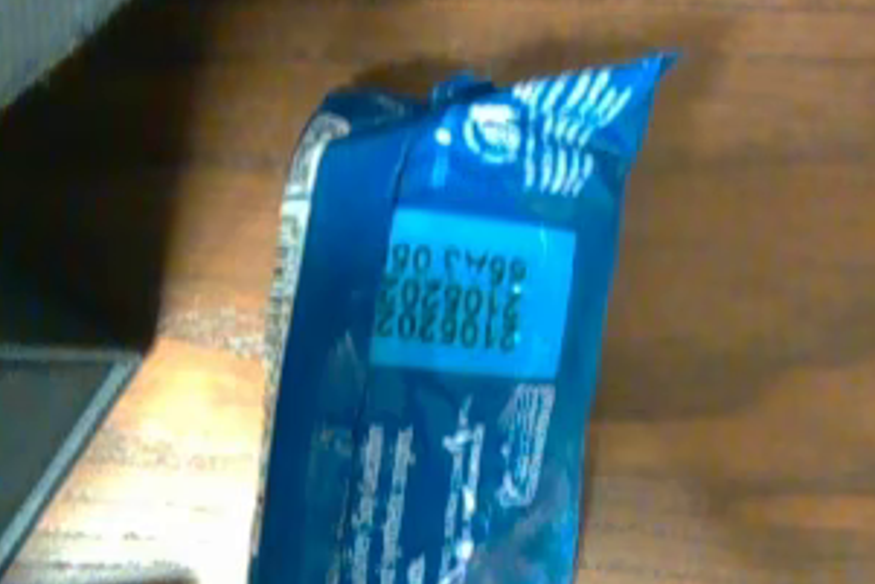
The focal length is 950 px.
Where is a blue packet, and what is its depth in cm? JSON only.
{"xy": [452, 213], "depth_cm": 10.4}
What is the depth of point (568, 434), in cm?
11.7
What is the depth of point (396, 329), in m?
0.104
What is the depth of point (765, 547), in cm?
14.4
